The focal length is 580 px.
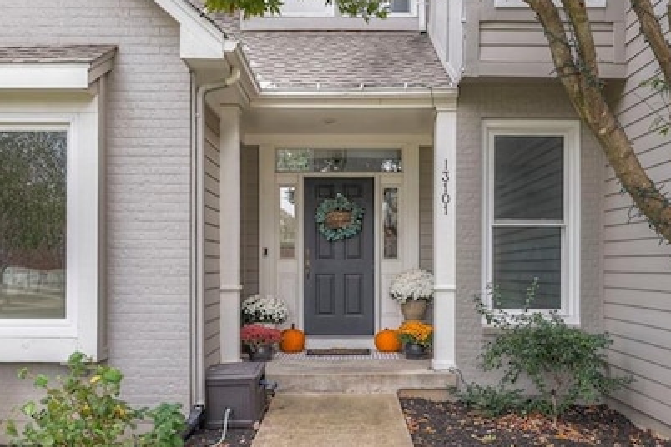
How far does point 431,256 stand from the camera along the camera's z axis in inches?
275

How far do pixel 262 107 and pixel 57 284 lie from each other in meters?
2.63

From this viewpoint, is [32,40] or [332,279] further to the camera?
[332,279]

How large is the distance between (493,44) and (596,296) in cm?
250

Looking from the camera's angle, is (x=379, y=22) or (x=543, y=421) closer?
(x=543, y=421)

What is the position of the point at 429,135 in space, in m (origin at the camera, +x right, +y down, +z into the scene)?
(1.11, -1.03, 6.95)

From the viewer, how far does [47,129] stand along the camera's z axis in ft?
13.9

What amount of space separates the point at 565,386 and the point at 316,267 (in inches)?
122

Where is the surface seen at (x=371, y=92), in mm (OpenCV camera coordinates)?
(338, -1251, 5654)

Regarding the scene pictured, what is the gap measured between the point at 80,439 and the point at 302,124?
4081mm

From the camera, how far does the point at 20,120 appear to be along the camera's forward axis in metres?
4.21

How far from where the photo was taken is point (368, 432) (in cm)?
428

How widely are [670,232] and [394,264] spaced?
4363mm

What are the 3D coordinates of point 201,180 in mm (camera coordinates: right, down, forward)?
(-1082, -337, 4629)

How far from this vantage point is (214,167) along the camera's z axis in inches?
210

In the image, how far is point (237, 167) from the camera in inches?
221

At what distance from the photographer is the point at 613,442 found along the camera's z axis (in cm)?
436

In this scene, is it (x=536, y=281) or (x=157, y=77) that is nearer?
(x=157, y=77)

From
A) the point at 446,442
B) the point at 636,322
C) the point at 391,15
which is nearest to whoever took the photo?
the point at 446,442

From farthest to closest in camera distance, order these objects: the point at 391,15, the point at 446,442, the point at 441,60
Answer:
the point at 391,15, the point at 441,60, the point at 446,442

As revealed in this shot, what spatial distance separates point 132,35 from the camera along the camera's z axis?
175 inches

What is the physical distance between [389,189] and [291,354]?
2.33m

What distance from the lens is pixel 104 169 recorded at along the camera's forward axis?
4.29 metres
